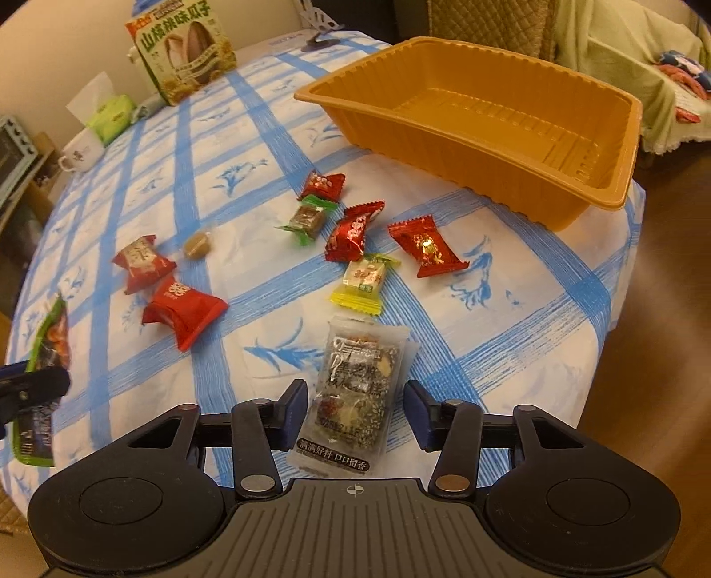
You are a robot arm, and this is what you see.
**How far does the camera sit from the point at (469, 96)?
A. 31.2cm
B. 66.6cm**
A

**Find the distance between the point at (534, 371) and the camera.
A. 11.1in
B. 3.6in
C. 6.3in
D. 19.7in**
C

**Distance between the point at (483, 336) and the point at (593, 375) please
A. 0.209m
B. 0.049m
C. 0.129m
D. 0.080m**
D

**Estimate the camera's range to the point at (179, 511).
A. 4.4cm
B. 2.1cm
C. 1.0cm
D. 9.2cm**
A

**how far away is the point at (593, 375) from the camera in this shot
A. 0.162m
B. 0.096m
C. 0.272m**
A

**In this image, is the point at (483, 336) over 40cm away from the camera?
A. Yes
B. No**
B

